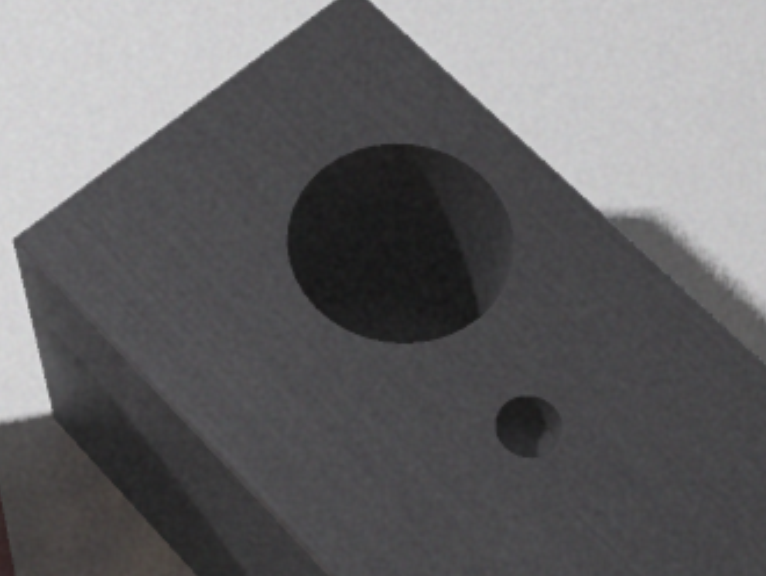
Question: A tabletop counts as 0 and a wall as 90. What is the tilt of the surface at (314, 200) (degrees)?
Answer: 90

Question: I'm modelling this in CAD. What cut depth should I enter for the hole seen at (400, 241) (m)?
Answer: 0.034

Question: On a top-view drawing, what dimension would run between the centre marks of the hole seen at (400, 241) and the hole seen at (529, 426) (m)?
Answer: 0.029

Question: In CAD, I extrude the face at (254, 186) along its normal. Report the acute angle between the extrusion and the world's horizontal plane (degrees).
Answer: 90

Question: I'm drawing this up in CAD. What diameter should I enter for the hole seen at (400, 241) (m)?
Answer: 0.029

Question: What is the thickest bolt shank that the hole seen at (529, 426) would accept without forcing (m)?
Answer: 0.008

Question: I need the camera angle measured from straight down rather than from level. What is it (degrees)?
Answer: 27

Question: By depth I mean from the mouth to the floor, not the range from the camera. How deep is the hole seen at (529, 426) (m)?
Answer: 0.006

